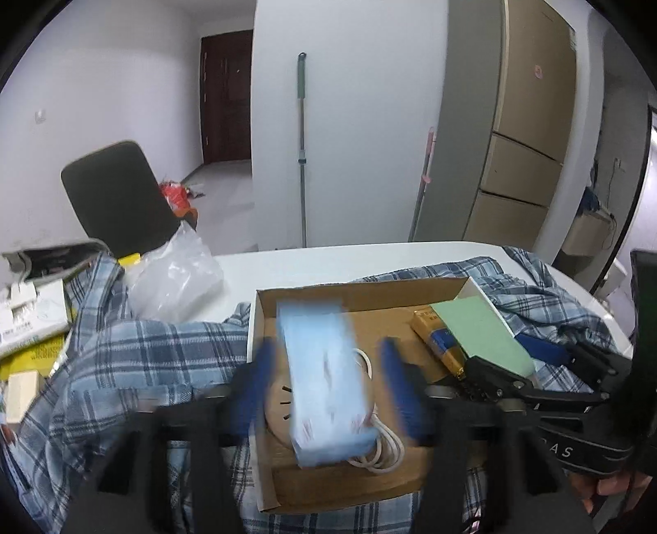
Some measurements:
Operator: Distance of the blue plaid shirt at pixel (x=136, y=362) from the lens?
Robot: Measured from the camera, the blue plaid shirt at pixel (x=136, y=362) is 0.141 meters away.
Operator: Would the black chair at pixel (x=119, y=197) be more than 0.2 meters from the camera in this shot? Answer yes or no.
Robot: yes
Operator: Can you tell how far the yellow-blue pack at pixel (x=439, y=345) is from the camera?
Robot: The yellow-blue pack at pixel (x=439, y=345) appears at a camera distance of 0.207 meters.
Operator: Of the spot at (x=272, y=124) and the spot at (x=347, y=180), is the latter farther from the camera? Answer yes or no.
Robot: yes
Operator: Note to self: check how much farther the spot at (x=312, y=182) is from the camera than the spot at (x=485, y=235).
Robot: Along the optical axis, the spot at (x=312, y=182) is offset behind the spot at (x=485, y=235) by 0.269 meters.
Operator: What's the distance between the yellow-blue pack at pixel (x=439, y=345) and the blue plaid shirt at pixel (x=136, y=362)?
Robot: distance from the yellow-blue pack at pixel (x=439, y=345) to the blue plaid shirt at pixel (x=136, y=362) is roughly 0.254 meters
Operator: Quick one: depth of the spot at (x=427, y=79)?
Robot: Measured from the camera, the spot at (x=427, y=79) is 0.907 meters away.
Operator: What's the as-the-crow-flies distance from the spot at (x=427, y=79) to the black chair at pixel (x=119, y=197)?
Robot: From the spot at (x=427, y=79) to the black chair at pixel (x=119, y=197) it is 1.410 meters.
